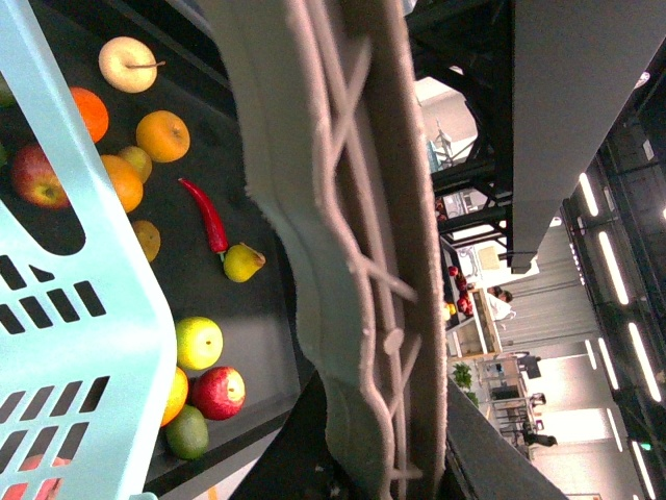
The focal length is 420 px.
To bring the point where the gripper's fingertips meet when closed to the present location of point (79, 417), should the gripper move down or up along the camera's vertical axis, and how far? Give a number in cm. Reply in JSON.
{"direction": "down", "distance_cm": 6.3}

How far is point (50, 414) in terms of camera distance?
0.729 ft

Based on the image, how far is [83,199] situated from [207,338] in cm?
43.8

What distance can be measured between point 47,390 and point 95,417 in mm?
47

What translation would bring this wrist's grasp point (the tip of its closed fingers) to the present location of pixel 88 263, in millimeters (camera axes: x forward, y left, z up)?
(123, 142, 17)

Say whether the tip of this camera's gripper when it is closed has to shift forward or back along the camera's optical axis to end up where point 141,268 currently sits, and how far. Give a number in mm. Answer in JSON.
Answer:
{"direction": "forward", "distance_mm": 127}

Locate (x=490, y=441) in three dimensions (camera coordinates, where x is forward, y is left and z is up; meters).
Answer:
(0.066, -0.026, -0.030)

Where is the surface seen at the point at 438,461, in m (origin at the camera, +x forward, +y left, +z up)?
(0.066, -0.017, -0.033)

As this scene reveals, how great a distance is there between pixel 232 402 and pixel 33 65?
53.5cm

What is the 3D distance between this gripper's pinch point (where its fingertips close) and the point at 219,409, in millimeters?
577

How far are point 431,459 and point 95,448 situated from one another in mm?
194

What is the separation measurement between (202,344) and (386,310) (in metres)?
0.587

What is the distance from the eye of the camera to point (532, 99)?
392mm

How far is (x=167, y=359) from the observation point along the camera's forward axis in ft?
0.770

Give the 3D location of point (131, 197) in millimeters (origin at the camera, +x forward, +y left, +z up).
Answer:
(534, 259, 74)

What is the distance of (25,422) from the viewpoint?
0.726 ft

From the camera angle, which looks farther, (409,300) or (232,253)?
(232,253)

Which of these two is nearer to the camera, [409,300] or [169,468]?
[409,300]

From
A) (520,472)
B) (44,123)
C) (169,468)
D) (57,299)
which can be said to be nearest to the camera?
(520,472)

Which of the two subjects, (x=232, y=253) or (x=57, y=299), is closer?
(x=57, y=299)

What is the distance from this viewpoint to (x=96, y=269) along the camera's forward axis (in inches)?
8.90

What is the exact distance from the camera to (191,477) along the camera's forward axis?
0.544 m

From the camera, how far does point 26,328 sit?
0.811ft

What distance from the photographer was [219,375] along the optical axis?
0.628 meters

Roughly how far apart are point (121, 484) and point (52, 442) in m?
0.057

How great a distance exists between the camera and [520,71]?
1.132 ft

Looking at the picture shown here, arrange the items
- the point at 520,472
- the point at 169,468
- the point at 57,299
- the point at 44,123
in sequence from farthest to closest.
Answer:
the point at 169,468 > the point at 57,299 > the point at 44,123 > the point at 520,472
